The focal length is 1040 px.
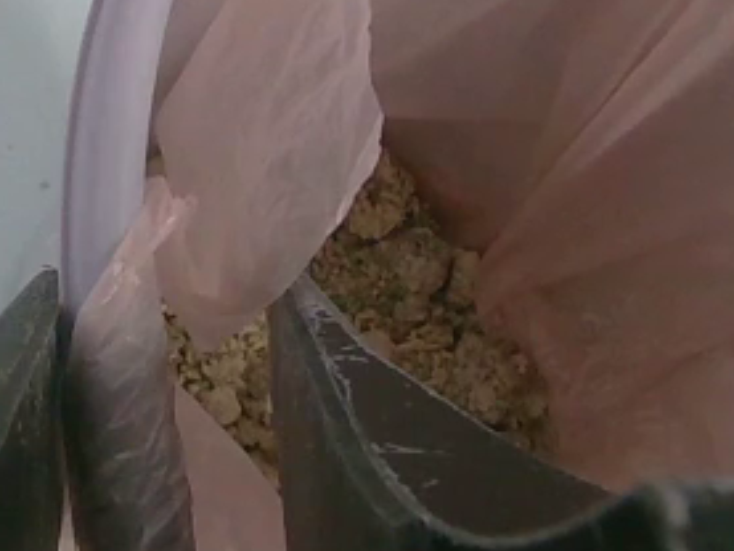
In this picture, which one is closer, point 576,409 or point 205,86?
point 205,86

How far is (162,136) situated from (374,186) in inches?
6.74

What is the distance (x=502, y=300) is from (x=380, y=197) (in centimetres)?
4.4

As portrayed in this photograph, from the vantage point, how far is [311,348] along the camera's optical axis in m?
0.11

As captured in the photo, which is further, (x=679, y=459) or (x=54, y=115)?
(x=54, y=115)

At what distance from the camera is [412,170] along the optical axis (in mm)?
305

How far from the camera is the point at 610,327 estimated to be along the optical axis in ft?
0.92

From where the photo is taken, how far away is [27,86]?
12.73 inches

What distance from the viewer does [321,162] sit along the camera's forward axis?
0.413 ft

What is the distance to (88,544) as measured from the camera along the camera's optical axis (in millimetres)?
107

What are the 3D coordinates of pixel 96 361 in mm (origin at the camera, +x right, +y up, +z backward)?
(-28, -9, -104)

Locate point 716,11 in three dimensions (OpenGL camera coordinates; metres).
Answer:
(0.063, 0.049, -0.198)

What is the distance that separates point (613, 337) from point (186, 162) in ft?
0.57

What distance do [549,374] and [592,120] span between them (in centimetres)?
8.5

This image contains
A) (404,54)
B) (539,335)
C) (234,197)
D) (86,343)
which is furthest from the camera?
(539,335)

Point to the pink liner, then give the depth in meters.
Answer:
(655, 41), 0.211 meters

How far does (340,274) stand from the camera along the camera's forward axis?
302 mm

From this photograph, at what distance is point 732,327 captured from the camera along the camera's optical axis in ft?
0.84
